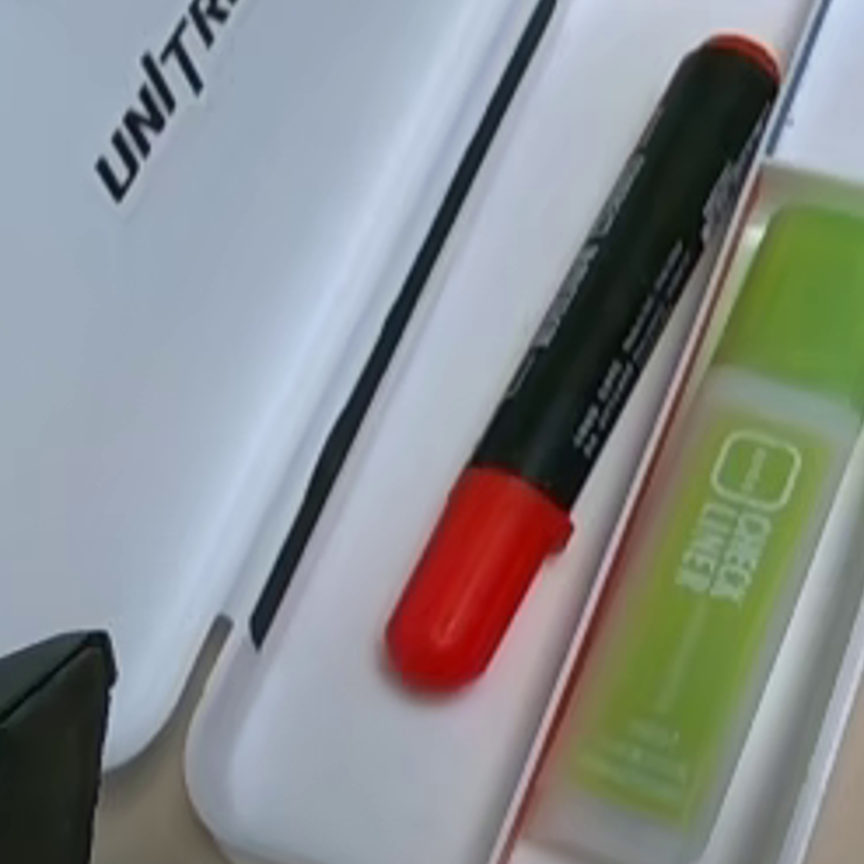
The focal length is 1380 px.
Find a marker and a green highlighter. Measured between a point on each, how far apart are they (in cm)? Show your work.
Marker: at (508, 519), depth ~ 20.4 cm
Green highlighter: at (701, 599), depth ~ 19.9 cm
Difference across the image ~ 3.0 cm
Depth difference = 20.4 - 19.9 = 0.5 cm
Distance = sqrt(difference across the image**2 + depth difference**2) = sqrt(3.0**2 + 0.5**2) = 3.0 cm
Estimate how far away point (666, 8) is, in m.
0.254
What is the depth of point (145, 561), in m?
0.197
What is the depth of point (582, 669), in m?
0.198
